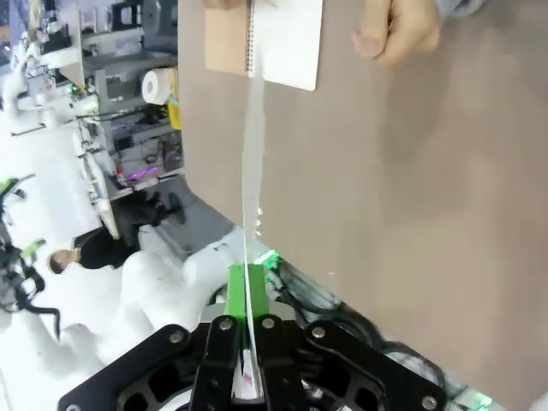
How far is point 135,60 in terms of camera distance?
1.855 metres

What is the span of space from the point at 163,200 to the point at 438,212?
3.279m

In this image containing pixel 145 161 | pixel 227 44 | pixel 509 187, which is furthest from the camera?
pixel 145 161

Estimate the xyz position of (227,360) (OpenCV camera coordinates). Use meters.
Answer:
(-0.013, 0.042, 0.082)

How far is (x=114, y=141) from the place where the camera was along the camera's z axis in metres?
2.048

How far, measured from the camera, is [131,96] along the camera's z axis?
6.286 ft

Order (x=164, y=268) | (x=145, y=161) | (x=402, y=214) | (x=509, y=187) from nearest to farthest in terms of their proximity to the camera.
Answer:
(x=509, y=187), (x=402, y=214), (x=164, y=268), (x=145, y=161)

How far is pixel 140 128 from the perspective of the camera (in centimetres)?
226.1

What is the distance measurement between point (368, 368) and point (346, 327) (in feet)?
2.421

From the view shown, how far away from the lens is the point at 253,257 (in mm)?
813

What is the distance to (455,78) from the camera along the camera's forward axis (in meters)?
0.273

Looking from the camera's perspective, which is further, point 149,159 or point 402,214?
point 149,159

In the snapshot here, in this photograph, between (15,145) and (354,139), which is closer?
(354,139)

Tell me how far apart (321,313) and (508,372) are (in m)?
0.540

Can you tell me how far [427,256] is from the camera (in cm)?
38.4

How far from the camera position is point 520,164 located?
10.01 inches

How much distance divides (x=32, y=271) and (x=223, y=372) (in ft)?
1.296

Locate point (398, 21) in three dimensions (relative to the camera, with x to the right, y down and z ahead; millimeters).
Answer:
(91, -140, 186)

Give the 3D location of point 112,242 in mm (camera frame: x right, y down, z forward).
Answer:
(-1351, 250, 2366)

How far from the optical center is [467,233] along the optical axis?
1.082ft

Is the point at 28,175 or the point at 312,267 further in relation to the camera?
the point at 28,175

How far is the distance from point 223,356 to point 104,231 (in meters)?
2.600

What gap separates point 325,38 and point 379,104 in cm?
11.7
